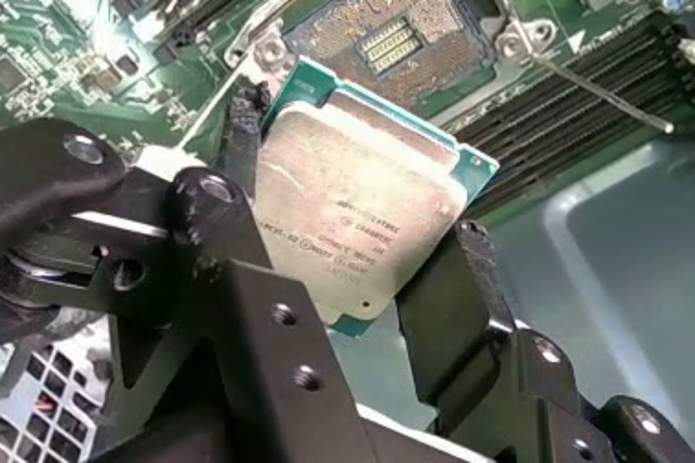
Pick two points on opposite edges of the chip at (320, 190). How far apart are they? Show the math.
Real size ≈ 3.9 cm
Endpoints: (257, 155), (430, 252)
Size in the image = sqrt((430 - 257)^2 + (252 - 155)^2) = 198 px
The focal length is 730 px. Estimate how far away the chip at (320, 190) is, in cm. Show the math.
Distance from the camera = focal length * real size / size in the image = 730 * 3.9 / 198 = 14.4 cm
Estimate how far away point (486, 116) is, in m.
0.275
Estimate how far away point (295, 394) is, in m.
0.077
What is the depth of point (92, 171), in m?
0.103
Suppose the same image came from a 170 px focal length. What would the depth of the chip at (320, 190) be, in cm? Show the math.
Distance from the camera = focal length * real size / size in the image = 170 * 3.9 / 198 = 3.3 cm
